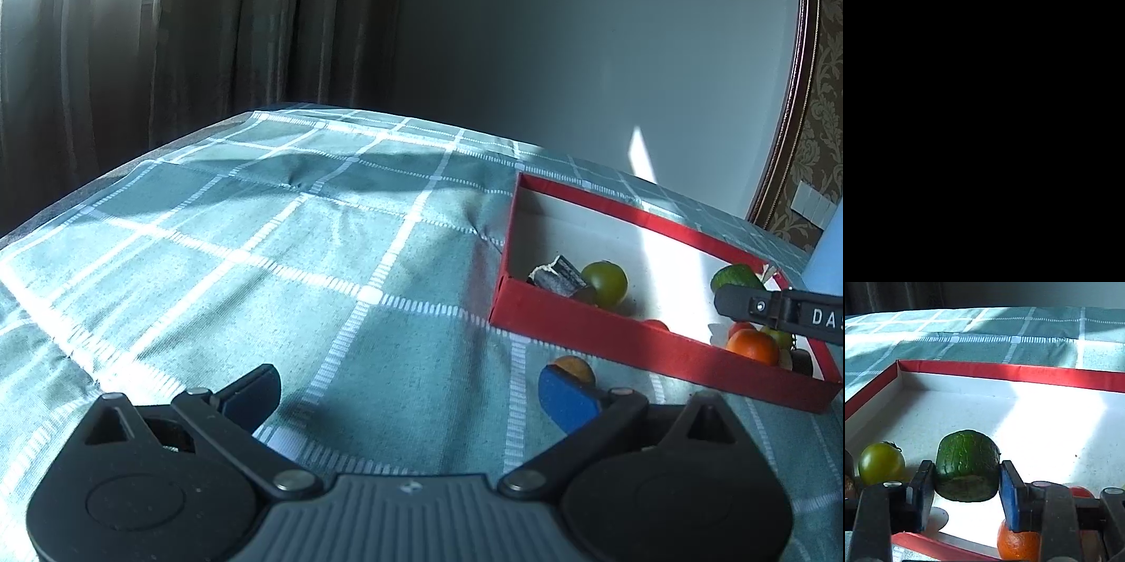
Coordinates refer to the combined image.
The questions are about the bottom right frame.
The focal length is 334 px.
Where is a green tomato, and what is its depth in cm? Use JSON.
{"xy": [881, 463], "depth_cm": 22.2}
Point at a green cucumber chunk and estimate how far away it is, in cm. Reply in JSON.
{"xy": [968, 465], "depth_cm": 12.5}
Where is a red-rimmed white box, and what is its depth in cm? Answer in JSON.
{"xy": [1058, 376], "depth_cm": 29.4}
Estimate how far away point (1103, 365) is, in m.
0.359
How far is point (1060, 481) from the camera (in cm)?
22.1
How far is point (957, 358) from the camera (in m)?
0.422
